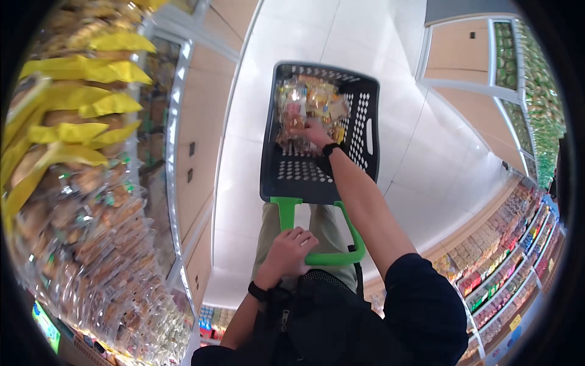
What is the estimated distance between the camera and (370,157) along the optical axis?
1.991ft

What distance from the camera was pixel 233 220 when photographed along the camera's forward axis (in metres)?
1.45

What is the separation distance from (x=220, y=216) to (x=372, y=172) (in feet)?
3.88

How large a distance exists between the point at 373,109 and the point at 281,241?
533 mm

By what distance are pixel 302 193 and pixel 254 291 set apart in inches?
17.66

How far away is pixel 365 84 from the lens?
2.041ft

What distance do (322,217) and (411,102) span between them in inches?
40.86

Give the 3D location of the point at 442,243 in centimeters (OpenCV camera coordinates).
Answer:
(165.4, 66.5, 138.7)

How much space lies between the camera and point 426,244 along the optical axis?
1542 millimetres

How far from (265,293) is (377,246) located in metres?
0.27

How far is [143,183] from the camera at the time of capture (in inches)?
15.41

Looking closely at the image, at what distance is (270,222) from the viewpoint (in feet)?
2.38

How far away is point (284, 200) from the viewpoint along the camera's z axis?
0.57m

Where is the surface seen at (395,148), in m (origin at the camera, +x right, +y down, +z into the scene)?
(0.757, -0.223, 1.125)

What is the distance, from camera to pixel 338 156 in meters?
0.45

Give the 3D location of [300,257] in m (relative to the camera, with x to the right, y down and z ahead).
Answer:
(0.031, 0.170, 0.393)

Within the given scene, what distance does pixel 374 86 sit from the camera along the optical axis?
0.55 meters

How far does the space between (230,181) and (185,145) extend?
72.3cm
